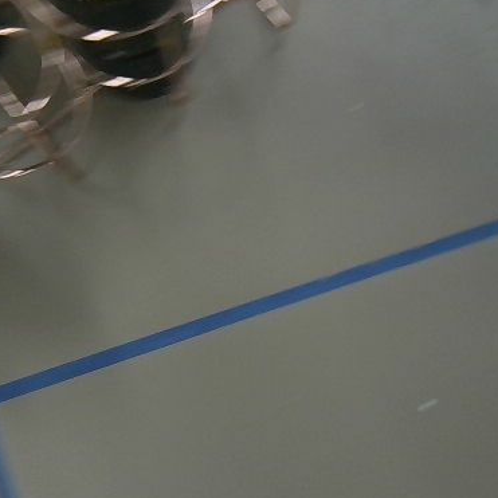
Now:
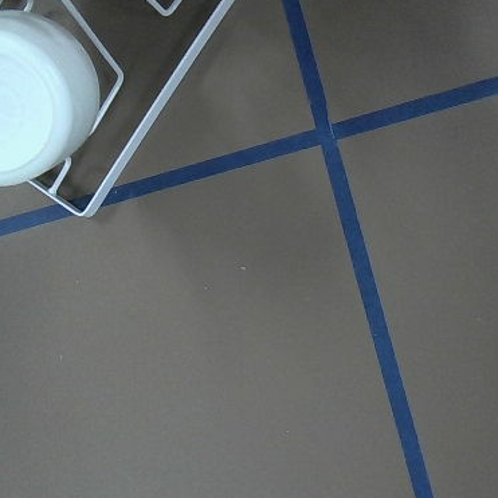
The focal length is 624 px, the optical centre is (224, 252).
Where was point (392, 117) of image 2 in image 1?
[34, 383]
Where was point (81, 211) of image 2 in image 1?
out of view
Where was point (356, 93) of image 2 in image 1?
[0, 362]
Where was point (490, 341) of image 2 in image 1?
out of view
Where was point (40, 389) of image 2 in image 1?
out of view
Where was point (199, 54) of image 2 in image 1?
out of view
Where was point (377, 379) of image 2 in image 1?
out of view
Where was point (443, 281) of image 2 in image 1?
out of view
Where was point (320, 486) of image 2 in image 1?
out of view
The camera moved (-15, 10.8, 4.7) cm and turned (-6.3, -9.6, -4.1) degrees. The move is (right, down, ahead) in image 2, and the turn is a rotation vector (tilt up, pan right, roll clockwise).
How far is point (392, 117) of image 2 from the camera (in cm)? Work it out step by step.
Same point in image 1: (34, 383)
Lens distortion: small
With the camera's turn undone = (34, 383) rotated by (6.3, 9.6, 4.1) degrees = (140, 300)
Disparity in x = 140 - 392 = -252 px
Pixels from centre = 140 - 224 = -84 px
Depth = (focal length * move right - pixels from centre * move ahead) / disparity = (624 * (-15) - (-84) * 4.7) / (-252) = (-9360 - (-394.8)) / (-252) = -8965.2 / (-252) = 35.6 cm
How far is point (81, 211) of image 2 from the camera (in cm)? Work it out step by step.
Same point in image 1: out of view, so can't triangulate
Depth: about 38.3 cm
